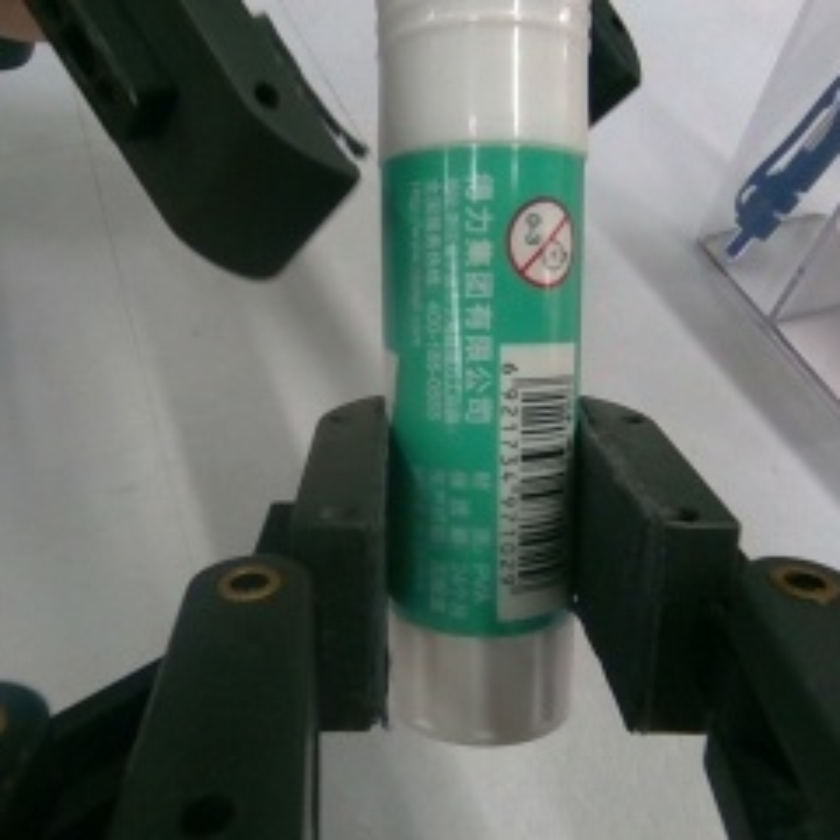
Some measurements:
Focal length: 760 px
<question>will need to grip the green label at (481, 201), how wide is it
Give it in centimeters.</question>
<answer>2.1 cm</answer>
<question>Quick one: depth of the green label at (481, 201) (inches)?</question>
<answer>3.2 in</answer>
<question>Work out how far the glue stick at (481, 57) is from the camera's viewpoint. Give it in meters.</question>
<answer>0.079 m</answer>
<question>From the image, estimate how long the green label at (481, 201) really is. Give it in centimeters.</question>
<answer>5.5 cm</answer>
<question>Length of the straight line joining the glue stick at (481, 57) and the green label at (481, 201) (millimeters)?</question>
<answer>15 mm</answer>
